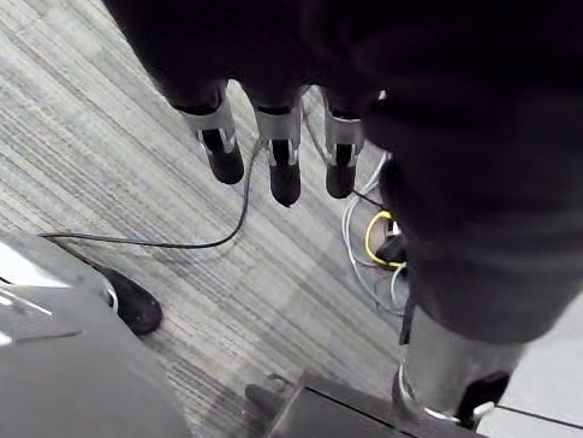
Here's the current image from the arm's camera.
Find which of the spot at pixel (271,207) and the spot at pixel (444,294) lies farther from the camera. The spot at pixel (271,207)
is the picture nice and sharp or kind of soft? it's kind of soft and a bit grainy, with the dark areas losing most of their detail.
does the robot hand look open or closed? it looks open, with the fingers stretched out.
Depth estimate for the spot at pixel (265,40), please. 7.2 centimetres
What is the depth value of the grey striped floor at pixel (45,119)? 58.7 centimetres
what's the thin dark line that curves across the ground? it looks like a black cable lying on the floor.
How far is the grey striped floor at pixel (45,119) to the spot at pixel (444,294)? 65.7 centimetres
